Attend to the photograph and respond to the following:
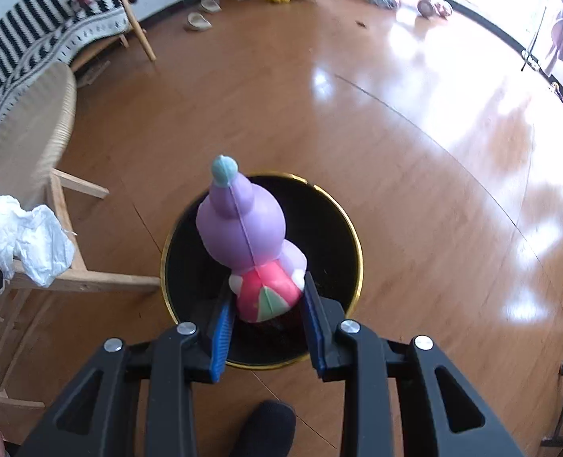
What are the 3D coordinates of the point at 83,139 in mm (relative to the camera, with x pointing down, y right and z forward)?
(-393, -873, 769)

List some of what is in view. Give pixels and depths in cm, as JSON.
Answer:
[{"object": "purple squishy doll toy", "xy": [245, 236], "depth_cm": 9.8}, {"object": "round black gold-rimmed bin", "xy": [355, 248], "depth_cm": 27.8}]

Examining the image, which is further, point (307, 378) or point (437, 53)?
point (437, 53)

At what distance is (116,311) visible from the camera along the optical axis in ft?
1.694

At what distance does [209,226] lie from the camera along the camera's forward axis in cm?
9.7

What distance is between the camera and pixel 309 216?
343 millimetres

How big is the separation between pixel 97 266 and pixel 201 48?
1057mm

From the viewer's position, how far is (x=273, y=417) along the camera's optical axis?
382 millimetres

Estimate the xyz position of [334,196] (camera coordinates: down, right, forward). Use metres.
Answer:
(-0.076, 0.130, 0.584)

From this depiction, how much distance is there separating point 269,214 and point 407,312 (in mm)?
515

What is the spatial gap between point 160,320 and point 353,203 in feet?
1.778

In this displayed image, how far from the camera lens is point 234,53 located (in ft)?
2.778

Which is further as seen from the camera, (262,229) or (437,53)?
(437,53)

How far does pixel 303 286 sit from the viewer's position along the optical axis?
10.8cm

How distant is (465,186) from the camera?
571 millimetres

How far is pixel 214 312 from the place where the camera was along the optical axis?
0.292 ft

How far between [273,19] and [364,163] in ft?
3.427

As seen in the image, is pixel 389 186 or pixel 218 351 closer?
pixel 218 351
